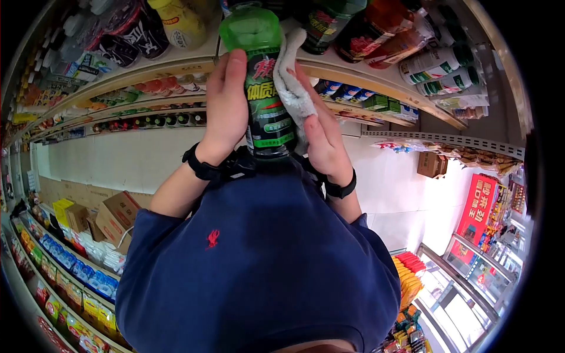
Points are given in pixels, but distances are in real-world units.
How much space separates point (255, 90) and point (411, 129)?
1061 mm

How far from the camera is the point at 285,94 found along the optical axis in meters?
0.16

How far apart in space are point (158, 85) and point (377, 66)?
65.1 cm

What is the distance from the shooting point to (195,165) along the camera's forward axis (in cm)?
24.8

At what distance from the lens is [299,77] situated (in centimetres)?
20.0

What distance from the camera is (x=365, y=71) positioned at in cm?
29.7

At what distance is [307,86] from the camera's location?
203mm

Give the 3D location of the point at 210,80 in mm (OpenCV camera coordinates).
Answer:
(-64, -116, 194)

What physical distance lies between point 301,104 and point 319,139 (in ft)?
0.19

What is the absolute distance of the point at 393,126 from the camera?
0.94 metres

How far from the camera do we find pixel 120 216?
44.05 inches

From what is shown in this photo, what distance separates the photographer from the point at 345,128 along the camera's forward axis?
1161 millimetres

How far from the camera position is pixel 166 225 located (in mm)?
259

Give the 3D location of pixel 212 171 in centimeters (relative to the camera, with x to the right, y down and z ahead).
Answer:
(-7.2, -0.5, 25.3)

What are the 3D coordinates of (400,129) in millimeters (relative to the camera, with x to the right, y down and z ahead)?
(861, -284, 861)

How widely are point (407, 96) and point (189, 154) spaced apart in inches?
31.18

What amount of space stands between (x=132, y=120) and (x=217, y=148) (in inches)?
45.96
